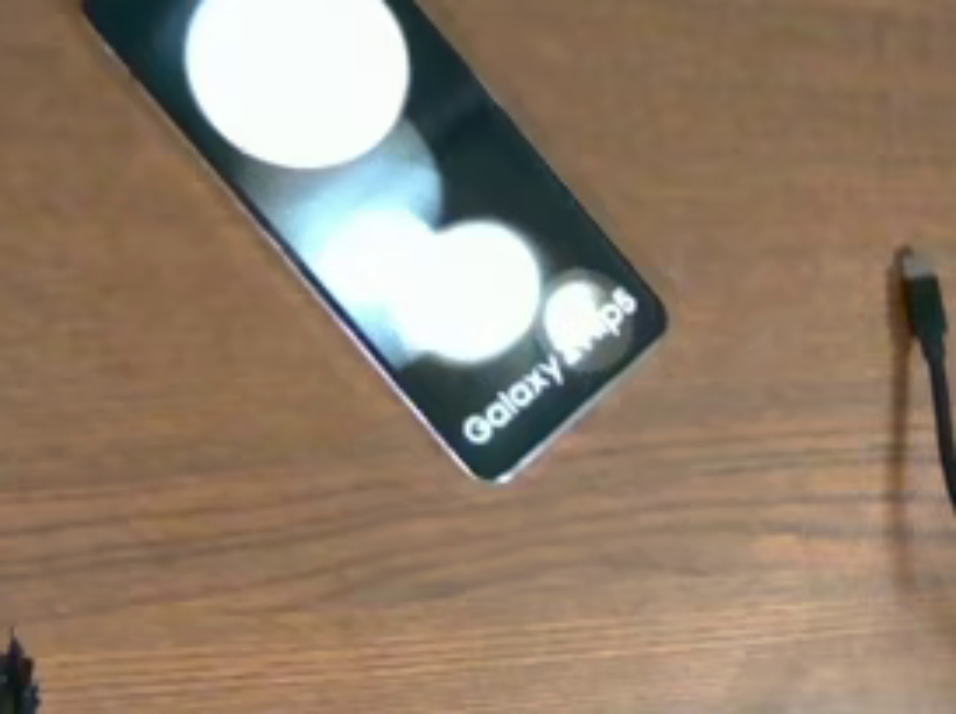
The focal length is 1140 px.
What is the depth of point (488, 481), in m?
0.300
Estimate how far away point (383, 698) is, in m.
0.292
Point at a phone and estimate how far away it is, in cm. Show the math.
Position in the image: (264, 22)
Edge pixels: (281, 245), (481, 80)
Span in pixels = √((481 - 281)² + (245 - 80)²) = 259 px
Physical span ≈ 7.0 cm
Distance = focal length · physical span / span in pixels = 1140 · 7.0 / 259 = 30.8 cm
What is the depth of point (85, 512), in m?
0.279
